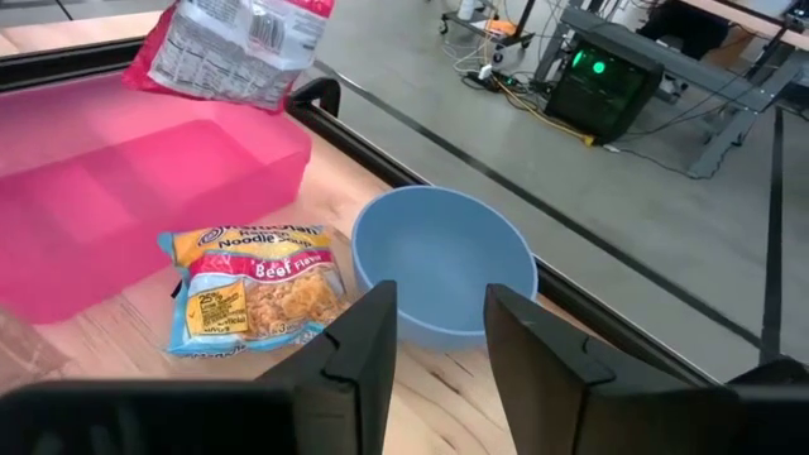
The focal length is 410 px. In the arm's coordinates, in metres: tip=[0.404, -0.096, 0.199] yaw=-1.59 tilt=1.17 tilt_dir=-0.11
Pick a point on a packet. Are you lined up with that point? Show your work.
Packet: pixel (259, 298)
Going straight down, the gripper lands: below the image
Offset right in the image: about -0.079 m
Offset up in the image: about 0.105 m
Image right, in the arm's axes = (cos(yaw), sin(yaw)) = (cos(-1.59), sin(-1.59)) = (-0.019, -1.000)
Image up, in the arm's axes = (-sin(yaw), cos(yaw)) = (1.000, -0.019)
Move = offset right * image right + offset up * image up = -0.079 * (-0.019, -1.000) + 0.105 * (1.000, -0.019) = (0.107, 0.077) m
New position = tip + move = (0.404, -0.096) + (0.107, 0.077) = (0.511, -0.019) m
Length of the move = sqrt(0.107^2 + 0.077^2) = 0.132 m
Lined up (within 0.02 m)? 0.132 >= 0.02, so no
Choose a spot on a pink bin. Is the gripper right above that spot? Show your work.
Pink bin: pixel (130, 164)
Going straight down, the gripper lands: below the image
Offset right in the image: about -0.246 m
Offset up in the image: about 0.268 m
Image right, in the arm's axes = (cos(yaw), sin(yaw)) = (cos(-1.59), sin(-1.59)) = (-0.019, -1.000)
Image up, in the arm's axes = (-sin(yaw), cos(yaw)) = (1.000, -0.019)
Move = offset right * image right + offset up * image up = -0.246 * (-0.019, -1.000) + 0.268 * (1.000, -0.019) = (0.273, 0.241) m
New position = tip + move = (0.404, -0.096) + (0.273, 0.241) = (0.677, 0.145) m
Length of the move = sqrt(0.273^2 + 0.241^2) = 0.364 m
Lined up (within 0.02 m)? 0.364 >= 0.02, so no
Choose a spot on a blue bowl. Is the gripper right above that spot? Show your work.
Blue bowl: pixel (434, 242)
Going straight down, the gripper lands: below the image
Offset right in the image: about 0.055 m
Offset up in the image: about 0.207 m
Image right, in the arm's axes = (cos(yaw), sin(yaw)) = (cos(-1.59), sin(-1.59)) = (-0.019, -1.000)
Image up, in the arm's axes = (-sin(yaw), cos(yaw)) = (1.000, -0.019)
Move = offset right * image right + offset up * image up = 0.055 * (-0.019, -1.000) + 0.207 * (1.000, -0.019) = (0.206, -0.059) m
New position = tip + move = (0.404, -0.096) + (0.206, -0.059) = (0.610, -0.155) m
Length of the move = sqrt(0.206^2 + (-0.059)^2) = 0.214 m
Lined up (within 0.02 m)? 0.214 >= 0.02, so no
